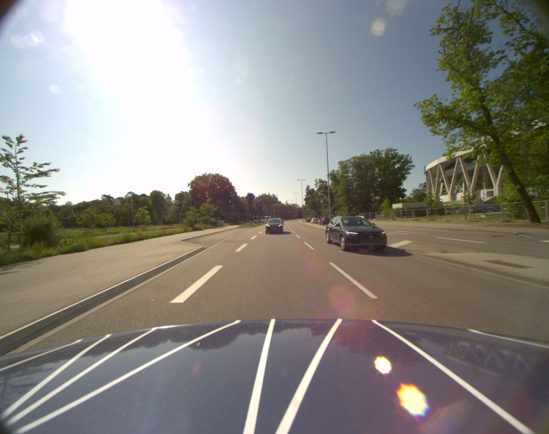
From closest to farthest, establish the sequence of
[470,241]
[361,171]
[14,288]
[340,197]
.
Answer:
1. [14,288]
2. [470,241]
3. [361,171]
4. [340,197]

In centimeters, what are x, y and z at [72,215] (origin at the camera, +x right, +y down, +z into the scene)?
(-6354, -28, 6149)

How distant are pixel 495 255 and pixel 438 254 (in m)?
2.03

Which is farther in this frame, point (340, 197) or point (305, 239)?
point (340, 197)

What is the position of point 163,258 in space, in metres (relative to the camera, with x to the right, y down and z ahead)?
(-4.75, 1.78, 8.36)

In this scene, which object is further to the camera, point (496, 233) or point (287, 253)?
point (496, 233)

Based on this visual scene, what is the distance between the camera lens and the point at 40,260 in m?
9.21

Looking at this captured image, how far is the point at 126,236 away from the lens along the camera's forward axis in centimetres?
1592

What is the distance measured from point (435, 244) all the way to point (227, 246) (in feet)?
40.9

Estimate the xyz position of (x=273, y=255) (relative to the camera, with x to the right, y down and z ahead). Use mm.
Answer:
(-69, 1745, 8843)

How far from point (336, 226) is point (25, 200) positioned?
16.2 meters

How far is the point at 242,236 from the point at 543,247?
19053 millimetres

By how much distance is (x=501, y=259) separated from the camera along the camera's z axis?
6.68 metres

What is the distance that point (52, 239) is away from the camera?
38.0 feet

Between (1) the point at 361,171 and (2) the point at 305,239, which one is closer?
(2) the point at 305,239

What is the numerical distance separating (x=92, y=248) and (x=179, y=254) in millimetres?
8417

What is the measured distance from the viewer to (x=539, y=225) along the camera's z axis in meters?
15.6

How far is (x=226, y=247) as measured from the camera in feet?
39.2

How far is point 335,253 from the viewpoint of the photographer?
9.25 m

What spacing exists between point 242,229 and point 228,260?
23.4 meters

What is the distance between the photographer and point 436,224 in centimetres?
2462

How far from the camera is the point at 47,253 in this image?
392 inches

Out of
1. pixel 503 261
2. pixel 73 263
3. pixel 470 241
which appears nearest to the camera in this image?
pixel 503 261
